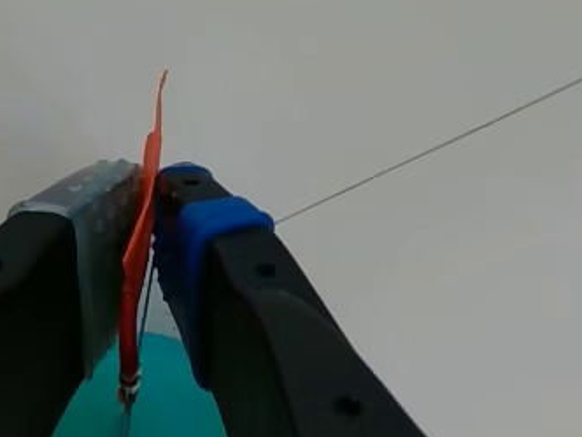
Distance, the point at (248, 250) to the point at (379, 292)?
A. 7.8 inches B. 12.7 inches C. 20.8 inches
A.
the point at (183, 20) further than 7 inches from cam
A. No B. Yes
B.
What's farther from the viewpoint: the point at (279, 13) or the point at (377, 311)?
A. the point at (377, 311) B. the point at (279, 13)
B.
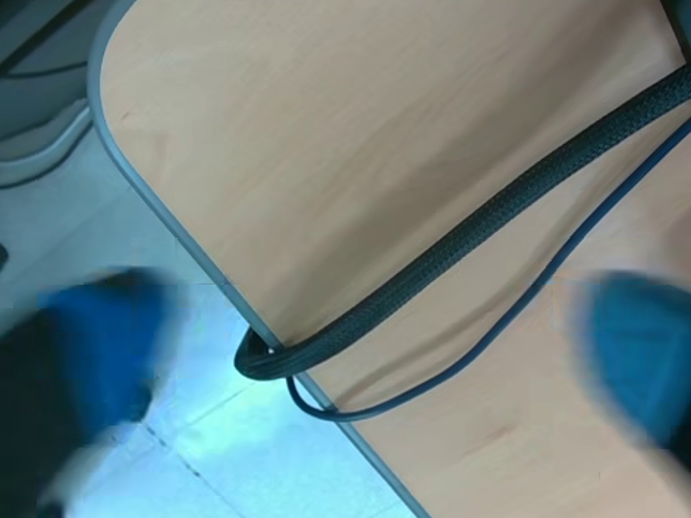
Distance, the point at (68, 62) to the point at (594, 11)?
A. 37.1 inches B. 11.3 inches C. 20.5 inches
C.
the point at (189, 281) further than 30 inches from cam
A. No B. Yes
B.
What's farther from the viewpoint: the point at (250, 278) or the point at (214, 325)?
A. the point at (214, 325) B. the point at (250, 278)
A.
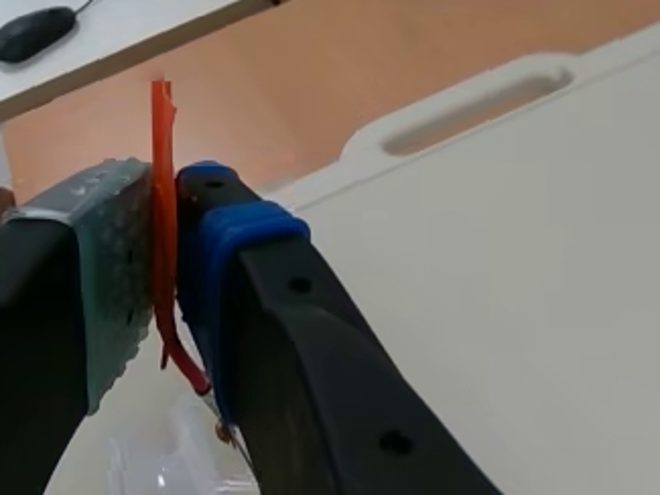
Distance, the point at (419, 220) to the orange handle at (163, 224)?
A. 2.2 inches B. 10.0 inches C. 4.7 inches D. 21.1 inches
B.
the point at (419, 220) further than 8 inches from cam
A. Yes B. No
A.
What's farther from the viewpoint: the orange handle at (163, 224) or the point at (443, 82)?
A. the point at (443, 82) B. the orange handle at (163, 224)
A.
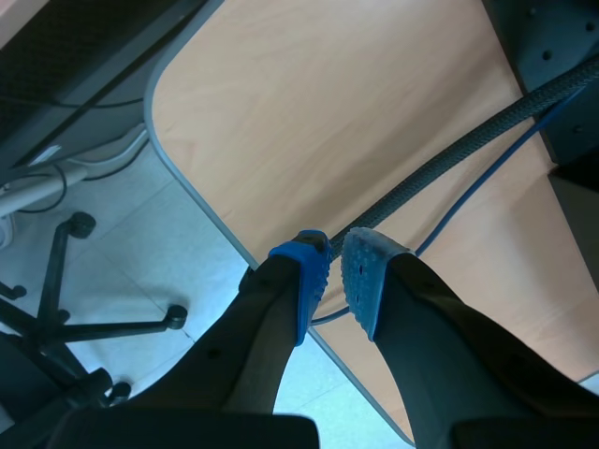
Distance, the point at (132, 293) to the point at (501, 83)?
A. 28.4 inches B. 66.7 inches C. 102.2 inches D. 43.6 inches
D.
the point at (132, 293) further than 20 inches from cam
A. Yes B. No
A.
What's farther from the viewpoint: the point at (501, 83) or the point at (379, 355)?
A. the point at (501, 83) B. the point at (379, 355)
B.
